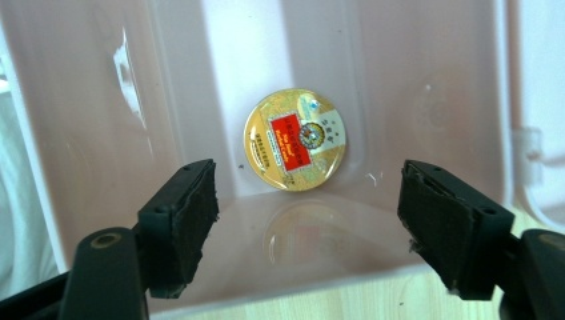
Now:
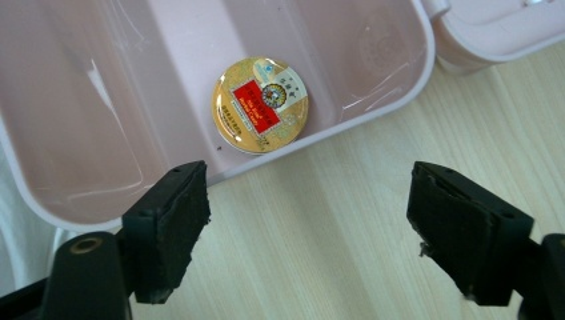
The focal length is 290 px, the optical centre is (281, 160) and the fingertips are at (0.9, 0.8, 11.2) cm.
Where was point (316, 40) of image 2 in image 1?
[369, 80]
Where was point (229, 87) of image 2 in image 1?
[268, 115]
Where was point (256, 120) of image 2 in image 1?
[287, 157]
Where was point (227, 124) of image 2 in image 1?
[257, 154]
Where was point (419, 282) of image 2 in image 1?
out of view
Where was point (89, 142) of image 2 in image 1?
[107, 131]
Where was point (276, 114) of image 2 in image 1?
[309, 155]
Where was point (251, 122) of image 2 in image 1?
[281, 157]
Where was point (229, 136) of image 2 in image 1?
[257, 166]
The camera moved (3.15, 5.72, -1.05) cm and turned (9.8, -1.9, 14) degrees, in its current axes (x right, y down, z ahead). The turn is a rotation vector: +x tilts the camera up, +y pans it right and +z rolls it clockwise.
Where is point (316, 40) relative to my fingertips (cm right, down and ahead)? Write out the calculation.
Match in image 1: (369, 80)
Lens distortion: small
Corrected for the turn = (369, 80) rotated by (-9.8, 1.9, -14) degrees = (361, 111)
Shift in y = 111 - 40 = 71 px
Pixels from centre = 111 - 160 = -49 px
Depth = (focal length * move down - pixels from centre * move ahead) / shift = (290 * 5.72 - (-49) * (-1.05)) / 71 = (1658.8 - 51.45) / 71 = 1607.35 / 71 = 22.6 cm
Right of the camera = (x - centre x) * depth / focal length = (316 - 281) * 22.6 / 290 = 2.7 cm
Down from the camera = (y - centre y) * depth / focal length = (40 - 160) * 22.6 / 290 = -9.4 cm
Offset = (right, down, depth) - fingertips = (2.7, -9.4, 22.6) - (0.9, 0.8, 11.2) = (1.8, -10.2, 11.4) cm
Would closing now pinch that exact spot? no
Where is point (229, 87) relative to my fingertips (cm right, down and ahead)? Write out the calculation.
Match in image 1: (268, 115)
Lens distortion: small
Corrected for the turn = (268, 115) rotated by (-9.8, 1.9, -14) degrees = (273, 168)
Shift in y = 168 - 87 = 81 px
Pixels from centre = 168 - 160 = 8 px
Depth = (focal length * move down - pixels from centre * move ahead) / shift = (290 * 5.72 - 8 * (-1.05)) / 81 = (1658.8 - (-8.4)) / 81 = 1667.2 / 81 = 20.6 cm
Right of the camera = (x - centre x) * depth / focal length = (229 - 281) * 20.6 / 290 = -3.7 cm
Down from the camera = (y - centre y) * depth / focal length = (87 - 160) * 20.6 / 290 = -5.2 cm
Offset = (right, down, depth) - fingertips = (-3.7, -5.2, 20.6) - (0.9, 0.8, 11.2) = (-4.6, -6.0, 9.4) cm
Would closing now pinch that exact spot? no
